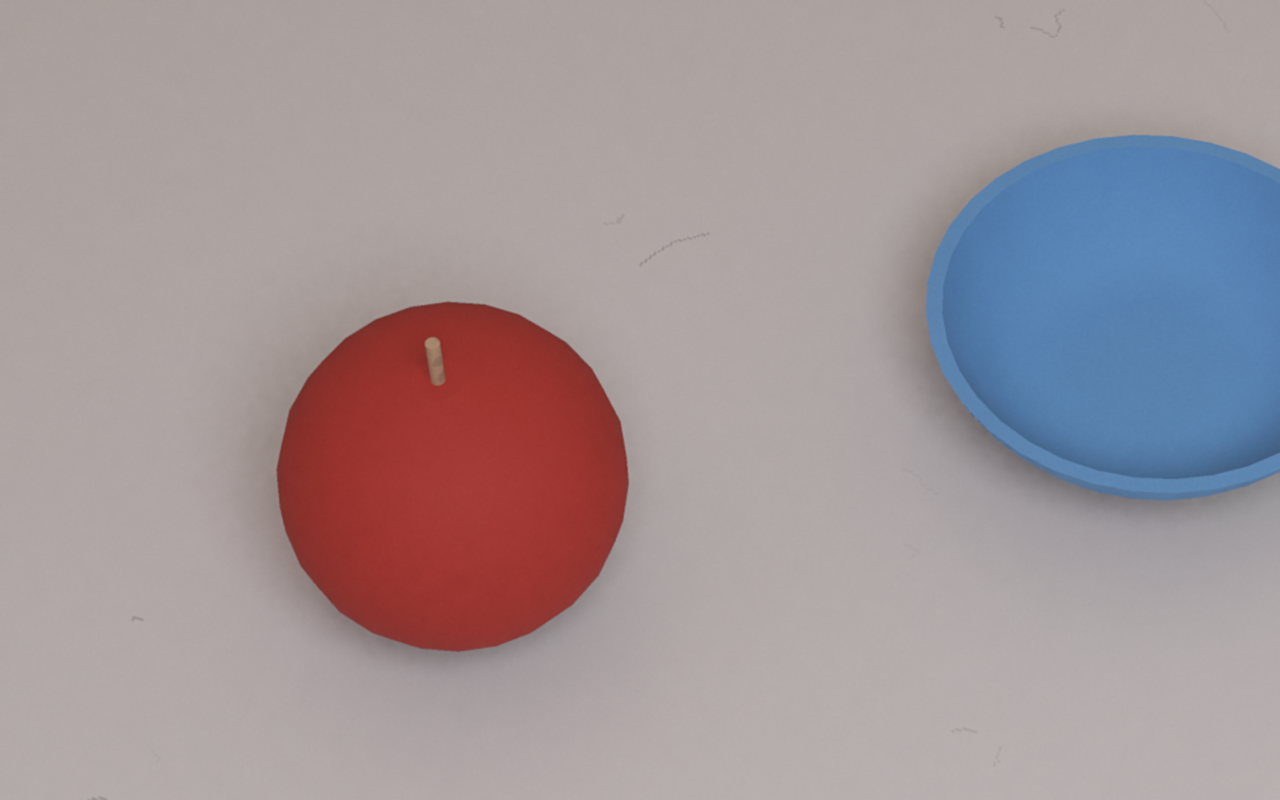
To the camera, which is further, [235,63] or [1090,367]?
[235,63]

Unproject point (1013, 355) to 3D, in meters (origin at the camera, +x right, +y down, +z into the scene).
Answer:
(0.070, -0.008, 0.636)

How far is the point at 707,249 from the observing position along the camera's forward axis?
66.1 cm

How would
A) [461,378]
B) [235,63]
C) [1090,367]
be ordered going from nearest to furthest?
[461,378] → [1090,367] → [235,63]

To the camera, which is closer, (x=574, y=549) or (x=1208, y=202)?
(x=574, y=549)

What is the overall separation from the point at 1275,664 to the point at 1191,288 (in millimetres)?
83

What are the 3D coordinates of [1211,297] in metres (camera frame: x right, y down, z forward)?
(0.109, -0.020, 0.643)

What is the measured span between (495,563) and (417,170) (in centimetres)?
13.1

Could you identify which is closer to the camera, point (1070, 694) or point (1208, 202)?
point (1070, 694)

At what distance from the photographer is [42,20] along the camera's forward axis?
70.6 cm

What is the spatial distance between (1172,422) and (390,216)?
0.160 m

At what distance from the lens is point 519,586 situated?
57.5 cm

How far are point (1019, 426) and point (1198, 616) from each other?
4.8cm

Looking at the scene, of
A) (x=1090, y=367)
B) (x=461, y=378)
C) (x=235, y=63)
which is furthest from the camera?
(x=235, y=63)

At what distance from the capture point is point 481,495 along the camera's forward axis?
0.567 meters

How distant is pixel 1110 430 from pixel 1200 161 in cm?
5.7

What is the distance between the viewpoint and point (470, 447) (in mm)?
567

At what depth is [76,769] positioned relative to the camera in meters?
0.597

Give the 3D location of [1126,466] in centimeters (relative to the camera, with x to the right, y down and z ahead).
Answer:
(8.9, 1.2, 62.0)

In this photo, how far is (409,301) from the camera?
2.155 feet

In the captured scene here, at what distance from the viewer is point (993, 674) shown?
600 millimetres

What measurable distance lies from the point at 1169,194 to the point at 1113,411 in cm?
4.7

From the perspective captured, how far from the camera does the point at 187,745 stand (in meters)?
0.599
